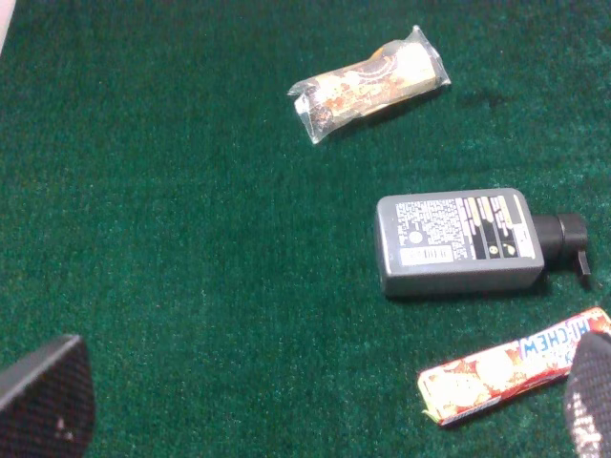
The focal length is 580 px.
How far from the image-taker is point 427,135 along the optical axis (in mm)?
461

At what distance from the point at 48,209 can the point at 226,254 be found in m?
0.138

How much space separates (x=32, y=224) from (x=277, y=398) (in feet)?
0.715

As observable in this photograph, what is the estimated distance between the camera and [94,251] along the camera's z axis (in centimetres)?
40.8

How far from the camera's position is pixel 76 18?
21.26 inches

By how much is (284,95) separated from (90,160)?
0.537 feet

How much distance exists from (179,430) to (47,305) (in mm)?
125

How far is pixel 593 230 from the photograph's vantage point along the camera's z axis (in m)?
0.415

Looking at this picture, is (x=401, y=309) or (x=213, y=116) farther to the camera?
(x=213, y=116)

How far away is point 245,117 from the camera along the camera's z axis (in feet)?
1.550

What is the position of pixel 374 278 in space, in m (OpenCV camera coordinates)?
(0.048, 0.036, 0.395)

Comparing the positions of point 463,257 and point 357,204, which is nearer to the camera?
point 463,257

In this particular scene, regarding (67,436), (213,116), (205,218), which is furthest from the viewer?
(213,116)

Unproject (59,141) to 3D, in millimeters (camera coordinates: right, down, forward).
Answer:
(-193, -66, 461)

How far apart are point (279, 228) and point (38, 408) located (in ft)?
1.069

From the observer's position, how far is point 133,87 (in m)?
0.492

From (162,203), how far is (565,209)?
294 millimetres

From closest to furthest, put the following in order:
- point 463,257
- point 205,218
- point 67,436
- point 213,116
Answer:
point 67,436 → point 463,257 → point 205,218 → point 213,116

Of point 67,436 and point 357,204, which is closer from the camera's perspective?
point 67,436

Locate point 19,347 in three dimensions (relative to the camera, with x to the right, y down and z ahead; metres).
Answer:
(-0.181, 0.077, 0.371)

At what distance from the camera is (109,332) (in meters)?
0.376

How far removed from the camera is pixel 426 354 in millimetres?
367

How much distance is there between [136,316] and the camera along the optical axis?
1.253 feet
